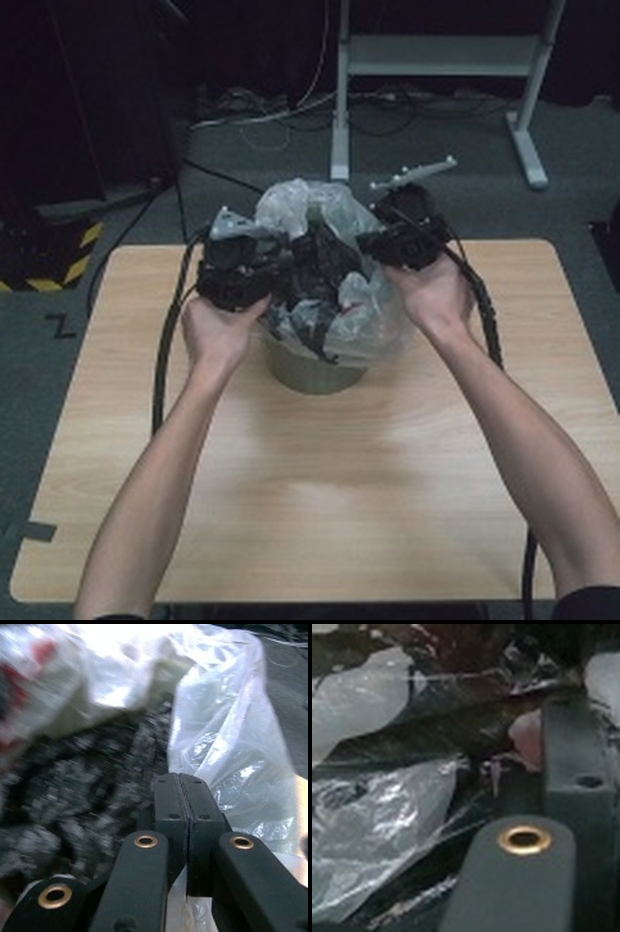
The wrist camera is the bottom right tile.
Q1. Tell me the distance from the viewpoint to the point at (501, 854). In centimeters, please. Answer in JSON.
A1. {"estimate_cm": 7.0}

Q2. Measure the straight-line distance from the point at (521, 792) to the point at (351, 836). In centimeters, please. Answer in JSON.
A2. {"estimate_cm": 3.5}

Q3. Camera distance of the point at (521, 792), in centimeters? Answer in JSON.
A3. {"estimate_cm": 9.0}

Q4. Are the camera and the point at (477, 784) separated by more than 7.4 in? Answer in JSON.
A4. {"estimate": false}

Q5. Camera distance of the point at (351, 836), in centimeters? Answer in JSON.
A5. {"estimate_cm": 11.1}

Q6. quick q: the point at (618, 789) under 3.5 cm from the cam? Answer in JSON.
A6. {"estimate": false}

